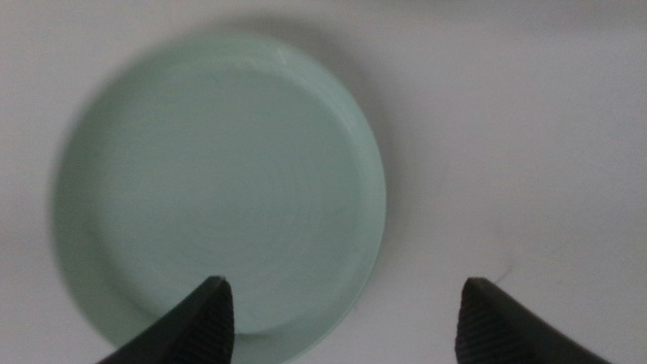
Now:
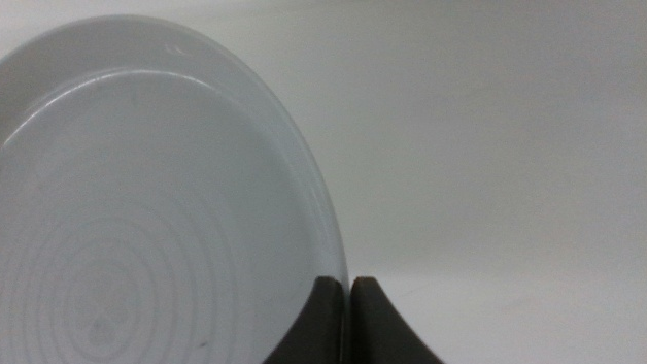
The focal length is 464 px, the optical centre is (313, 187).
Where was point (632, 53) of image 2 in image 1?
out of view
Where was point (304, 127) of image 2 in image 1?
out of view
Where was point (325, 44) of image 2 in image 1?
out of view
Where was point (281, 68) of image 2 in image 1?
out of view
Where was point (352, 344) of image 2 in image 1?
on the gripper
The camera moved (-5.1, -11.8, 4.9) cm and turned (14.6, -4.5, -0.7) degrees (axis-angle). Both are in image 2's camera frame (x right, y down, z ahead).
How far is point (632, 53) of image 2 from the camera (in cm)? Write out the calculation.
In image 1: out of view, so can't triangulate
Depth by eye: about 26.4 cm
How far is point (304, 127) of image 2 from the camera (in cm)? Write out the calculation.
In image 1: out of view, so can't triangulate
Depth by eye: about 29.3 cm
